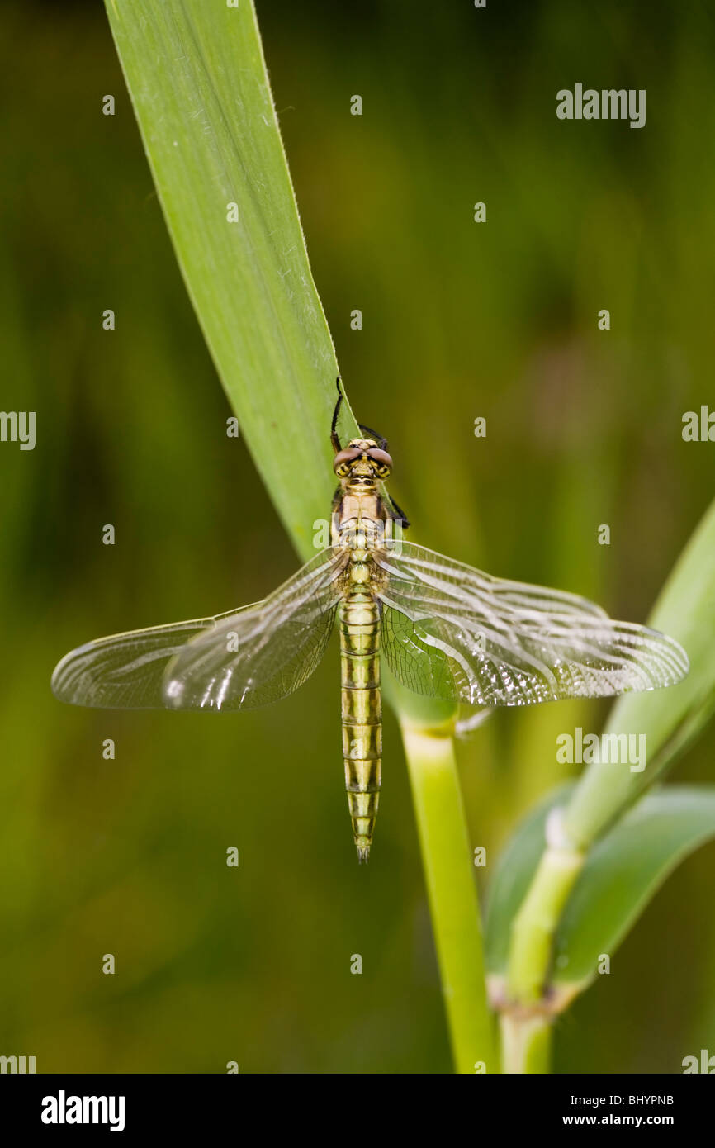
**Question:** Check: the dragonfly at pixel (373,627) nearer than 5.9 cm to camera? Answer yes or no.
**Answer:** no

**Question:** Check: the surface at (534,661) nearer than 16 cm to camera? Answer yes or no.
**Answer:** yes

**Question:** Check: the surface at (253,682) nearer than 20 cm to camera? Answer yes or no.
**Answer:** yes

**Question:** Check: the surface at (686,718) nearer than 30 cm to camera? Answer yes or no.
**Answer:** yes

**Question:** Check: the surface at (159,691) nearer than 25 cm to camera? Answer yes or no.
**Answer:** yes

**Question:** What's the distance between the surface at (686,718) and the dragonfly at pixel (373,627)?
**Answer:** roughly 1.4 in

